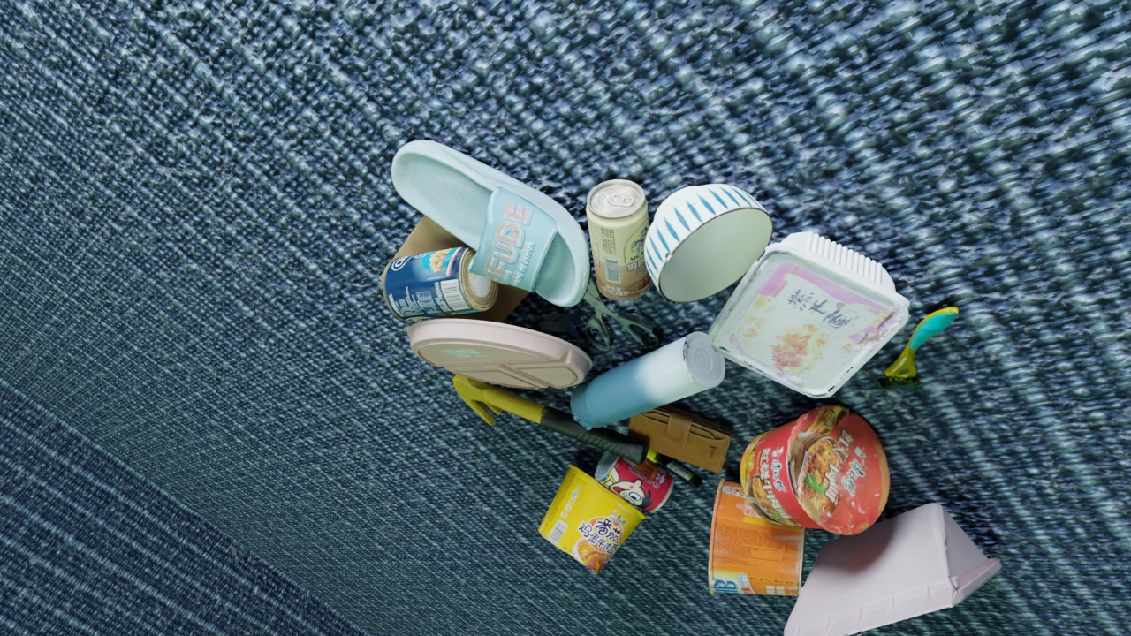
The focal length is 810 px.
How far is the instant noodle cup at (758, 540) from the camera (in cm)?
105.0
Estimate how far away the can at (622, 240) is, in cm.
79.8
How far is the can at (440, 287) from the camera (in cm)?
91.2
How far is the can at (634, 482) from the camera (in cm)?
112.9
